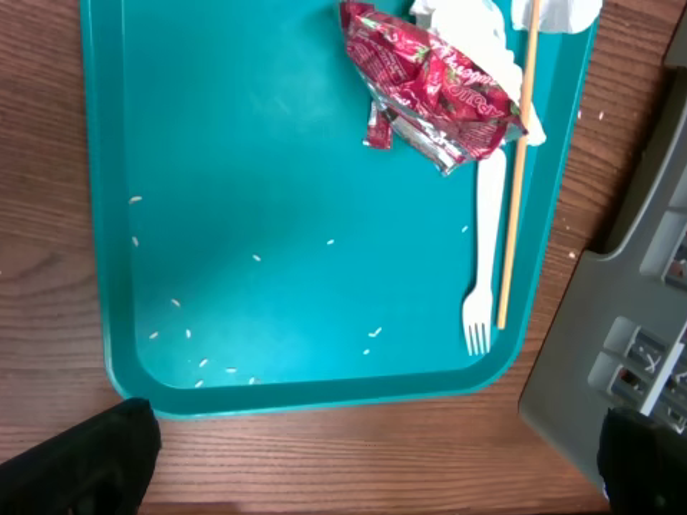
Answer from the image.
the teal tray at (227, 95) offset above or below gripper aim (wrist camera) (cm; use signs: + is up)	3.9
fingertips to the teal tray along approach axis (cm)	20.9
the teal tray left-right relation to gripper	left
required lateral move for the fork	right
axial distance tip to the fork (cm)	25.0
